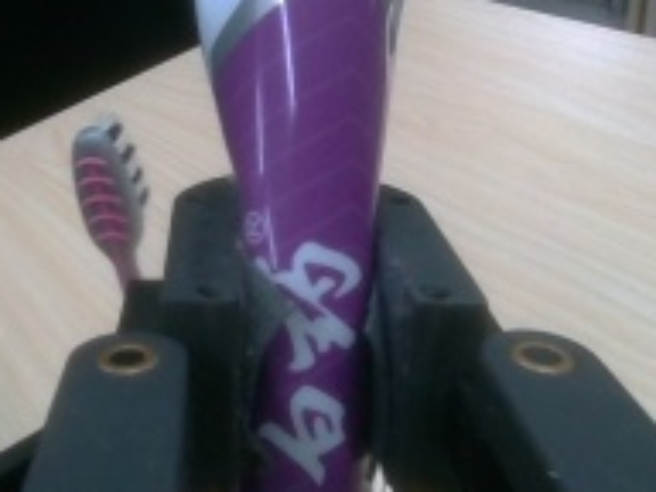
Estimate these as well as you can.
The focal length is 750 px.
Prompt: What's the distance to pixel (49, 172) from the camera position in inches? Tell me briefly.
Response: From the viewpoint of this photo, pixel (49, 172) is 19.3 inches away.

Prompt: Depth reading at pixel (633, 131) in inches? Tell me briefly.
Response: The distance between the lens and pixel (633, 131) is 17.9 inches.

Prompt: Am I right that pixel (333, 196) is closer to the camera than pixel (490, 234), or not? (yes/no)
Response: Yes.

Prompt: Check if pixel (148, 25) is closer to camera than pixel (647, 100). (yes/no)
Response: No.

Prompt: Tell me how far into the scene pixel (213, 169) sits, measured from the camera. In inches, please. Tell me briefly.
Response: Relative to the camera, pixel (213, 169) sits at a depth of 18.6 inches.

